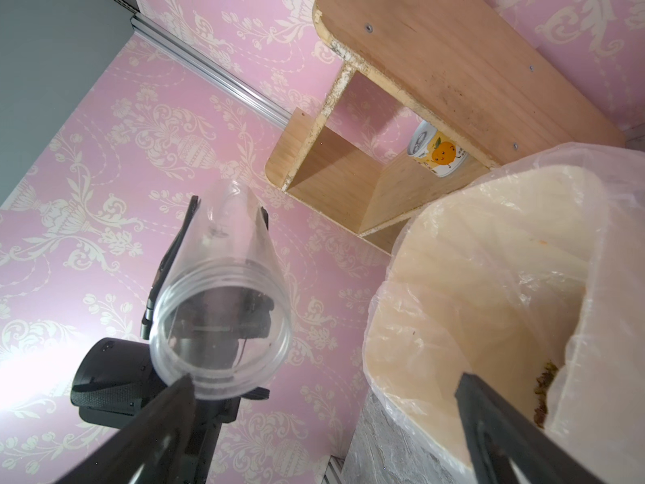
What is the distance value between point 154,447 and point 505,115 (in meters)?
0.418

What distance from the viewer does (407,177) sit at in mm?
548

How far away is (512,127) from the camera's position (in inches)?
12.87

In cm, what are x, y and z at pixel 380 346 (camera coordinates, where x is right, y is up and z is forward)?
(6.5, -10.8, 30.4)

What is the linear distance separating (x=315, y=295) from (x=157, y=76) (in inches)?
27.16

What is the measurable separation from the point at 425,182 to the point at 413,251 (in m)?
0.180

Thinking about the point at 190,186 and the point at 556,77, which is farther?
the point at 190,186

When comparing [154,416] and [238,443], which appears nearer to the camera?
[154,416]

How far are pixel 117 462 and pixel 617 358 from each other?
7.89 inches

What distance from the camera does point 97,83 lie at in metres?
0.667

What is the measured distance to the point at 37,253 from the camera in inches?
23.78

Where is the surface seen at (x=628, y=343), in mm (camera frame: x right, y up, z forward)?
(148, -45, 131)

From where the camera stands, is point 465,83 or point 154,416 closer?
point 154,416

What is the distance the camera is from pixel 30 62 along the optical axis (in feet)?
2.069

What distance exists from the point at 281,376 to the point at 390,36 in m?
0.716

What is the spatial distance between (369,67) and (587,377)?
277mm

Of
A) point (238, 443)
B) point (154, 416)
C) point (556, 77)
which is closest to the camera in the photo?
point (154, 416)

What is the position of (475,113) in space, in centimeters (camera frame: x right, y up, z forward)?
(17.7, 13.8, 30.8)

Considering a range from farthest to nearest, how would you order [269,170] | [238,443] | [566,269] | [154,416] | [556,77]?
1. [238,443]
2. [269,170]
3. [556,77]
4. [566,269]
5. [154,416]

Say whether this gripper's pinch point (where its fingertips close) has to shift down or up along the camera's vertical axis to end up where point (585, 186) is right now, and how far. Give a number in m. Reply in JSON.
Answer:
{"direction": "up", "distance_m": 0.082}

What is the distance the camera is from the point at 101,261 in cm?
63.7

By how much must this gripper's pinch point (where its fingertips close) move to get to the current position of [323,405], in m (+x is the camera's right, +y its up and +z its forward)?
(0.002, -0.368, 0.653)

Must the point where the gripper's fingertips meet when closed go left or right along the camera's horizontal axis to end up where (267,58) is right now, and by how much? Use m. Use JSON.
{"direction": "left", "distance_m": 0.131}

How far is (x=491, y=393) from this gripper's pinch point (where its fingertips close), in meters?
0.052

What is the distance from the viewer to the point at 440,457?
0.178 meters

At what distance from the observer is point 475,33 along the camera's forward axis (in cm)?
33.3

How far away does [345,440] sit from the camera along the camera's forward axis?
757mm
